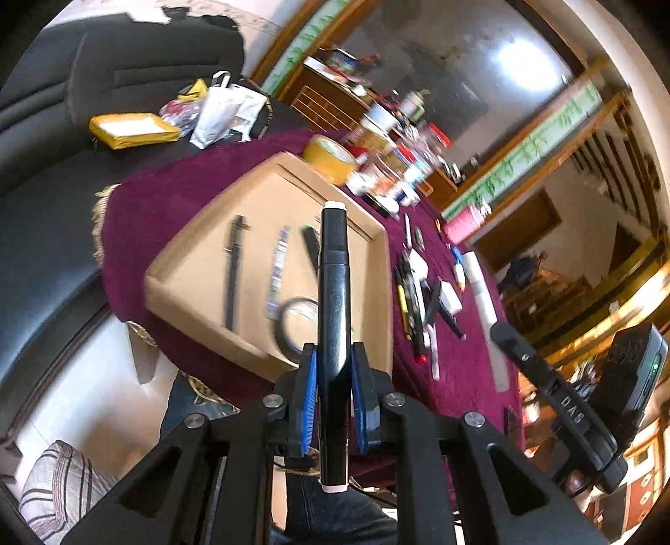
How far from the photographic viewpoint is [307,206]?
36.8 centimetres

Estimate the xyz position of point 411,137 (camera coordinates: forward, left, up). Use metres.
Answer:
(1.206, -0.423, 0.792)

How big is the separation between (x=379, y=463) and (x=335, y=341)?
0.194m

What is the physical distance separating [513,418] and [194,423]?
2.153 ft

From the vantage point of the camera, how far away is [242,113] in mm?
921

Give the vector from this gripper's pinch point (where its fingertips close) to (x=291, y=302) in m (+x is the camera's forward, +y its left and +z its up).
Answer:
(0.105, 0.039, 0.016)

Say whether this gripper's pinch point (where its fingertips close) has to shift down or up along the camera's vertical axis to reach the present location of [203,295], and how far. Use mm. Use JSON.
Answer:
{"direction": "up", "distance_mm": 24}

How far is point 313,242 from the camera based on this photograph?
0.306m

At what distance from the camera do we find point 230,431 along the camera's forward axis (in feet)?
0.212

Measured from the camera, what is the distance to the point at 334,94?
3.904 ft

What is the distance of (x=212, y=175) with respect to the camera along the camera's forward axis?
27.8 centimetres

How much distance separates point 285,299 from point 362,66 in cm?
164.4

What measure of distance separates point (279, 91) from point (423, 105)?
905 mm

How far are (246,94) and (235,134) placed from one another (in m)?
0.197

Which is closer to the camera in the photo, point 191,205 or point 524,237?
point 191,205

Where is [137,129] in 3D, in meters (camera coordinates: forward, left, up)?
(0.589, 0.699, 0.542)

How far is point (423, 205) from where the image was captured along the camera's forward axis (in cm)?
83.0

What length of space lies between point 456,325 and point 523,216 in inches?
206.00

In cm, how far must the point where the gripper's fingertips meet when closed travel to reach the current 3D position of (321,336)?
2.2

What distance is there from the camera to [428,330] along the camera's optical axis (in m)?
0.359

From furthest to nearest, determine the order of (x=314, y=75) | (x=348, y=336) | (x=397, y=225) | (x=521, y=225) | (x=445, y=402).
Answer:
(x=521, y=225)
(x=314, y=75)
(x=397, y=225)
(x=445, y=402)
(x=348, y=336)

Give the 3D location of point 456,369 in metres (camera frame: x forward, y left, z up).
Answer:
(0.391, -0.212, -0.152)

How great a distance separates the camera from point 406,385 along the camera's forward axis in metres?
0.287

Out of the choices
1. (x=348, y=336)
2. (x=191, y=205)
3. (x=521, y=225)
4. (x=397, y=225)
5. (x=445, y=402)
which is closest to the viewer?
(x=348, y=336)

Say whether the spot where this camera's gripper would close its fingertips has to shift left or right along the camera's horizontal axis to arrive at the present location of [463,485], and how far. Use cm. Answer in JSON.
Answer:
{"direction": "right", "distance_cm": 3.6}

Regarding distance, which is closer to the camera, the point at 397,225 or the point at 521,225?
the point at 397,225
